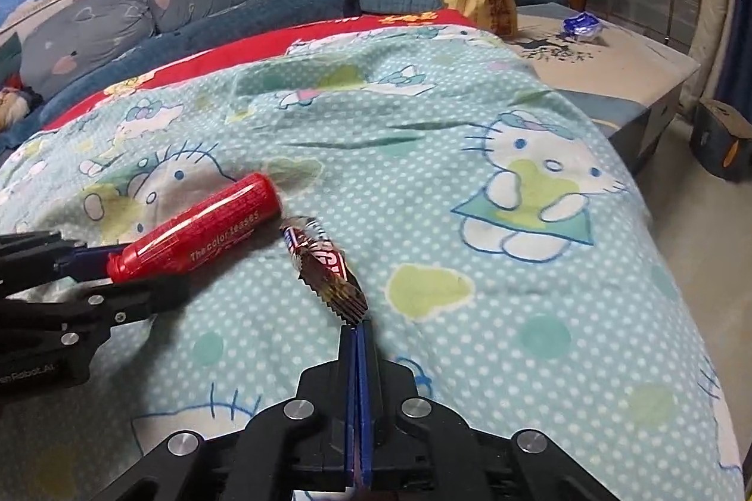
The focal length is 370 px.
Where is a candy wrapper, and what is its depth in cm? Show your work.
Location: (318, 260)
Opposite edges: (303, 281), (344, 259)
Apparent size = sqrt((344 - 303)^2 + (281 - 259)^2) = 47 px
Actual size ≈ 1.8 cm
Distance from the camera = focal length * actual size / apparent size = 370 * 1.8 / 47 = 14.2 cm
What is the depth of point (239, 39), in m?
1.565
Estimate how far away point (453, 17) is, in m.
0.431
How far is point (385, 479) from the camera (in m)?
0.067
